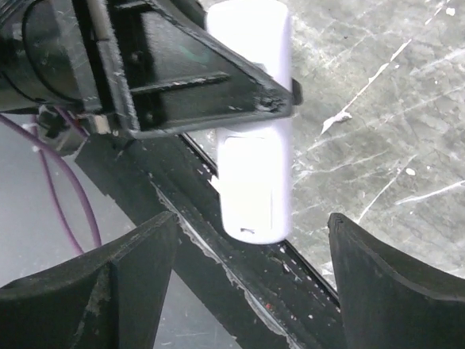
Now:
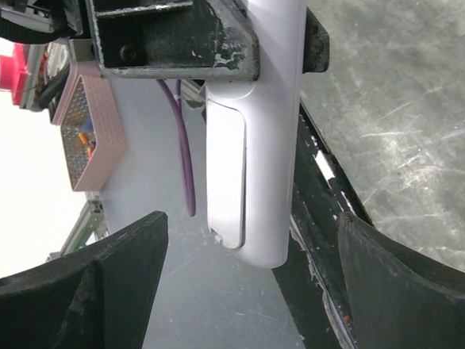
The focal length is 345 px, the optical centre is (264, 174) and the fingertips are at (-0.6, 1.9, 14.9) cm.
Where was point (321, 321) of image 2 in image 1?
[248, 316]
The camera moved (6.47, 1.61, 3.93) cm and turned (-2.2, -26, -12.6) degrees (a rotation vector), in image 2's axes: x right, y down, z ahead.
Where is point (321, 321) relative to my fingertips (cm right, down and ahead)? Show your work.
Same point in image 1: (248, 316)
Lens distortion: small
Without the rotation = (248, 316) rotated by (2.2, 26, 12.6) degrees = (378, 320)
Disparity in x = 378 - 321 = 57 px
Pixels from centre = 378 - 264 = 114 px
Depth = (focal length × move right - pixels from centre × move ahead) / disparity = (345 × 6.47 - 114 × 3.93) / 57 = (2232.15 - 448.02) / 57 = 1784.13 / 57 = 31.3 cm
Right of the camera = (x - centre x) × depth / focal length = (321 - 264) × 31.3 / 345 = 5.2 cm
Down from the camera = (y - centre y) × depth / focal length = (321 - 174) × 31.3 / 345 = 13.3 cm
From the fingertips = (right, down, depth) - fingertips = (5.2, 13.3, 31.3) - (-0.6, 1.9, 14.9) = (5.8, 11.4, 16.4) cm
Between the fingers? no
